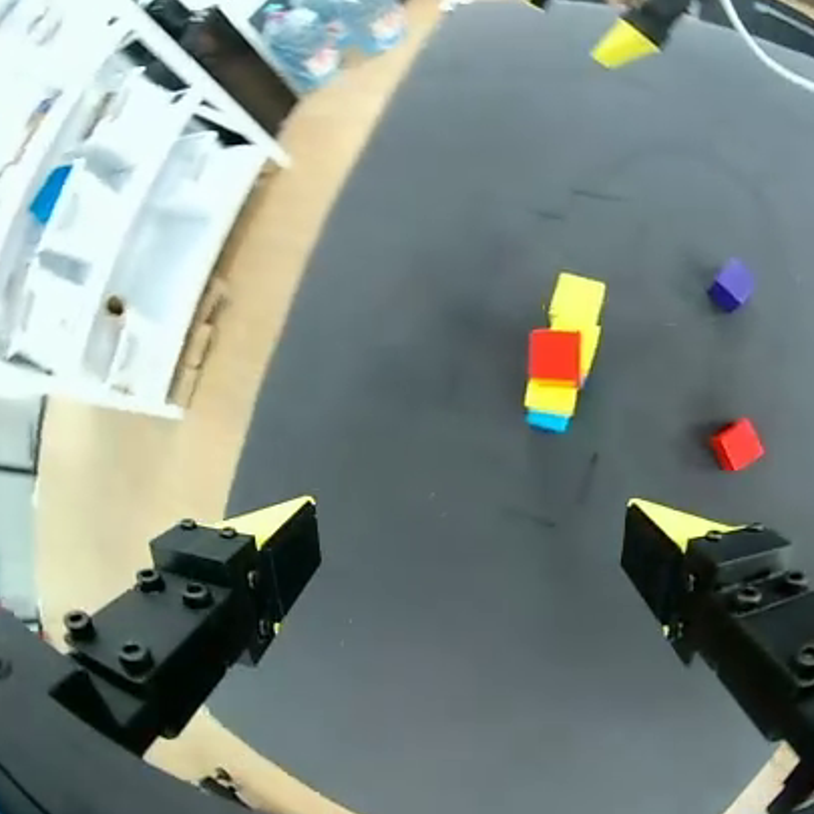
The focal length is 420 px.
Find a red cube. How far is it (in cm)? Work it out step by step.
Location: (553, 346)
Endpoints: (529, 357), (579, 357)
Size in the image = 579 − 529 = 50 px
True size ≈ 3.0 cm
Distance from the camera = focal length × true size / size in the image = 420 × 3.0 / 50 = 25.2 cm
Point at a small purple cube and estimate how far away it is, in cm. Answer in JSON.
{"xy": [732, 290], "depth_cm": 30.0}
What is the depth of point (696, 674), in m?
0.251
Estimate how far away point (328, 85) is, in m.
1.526
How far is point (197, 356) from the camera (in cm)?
131.3
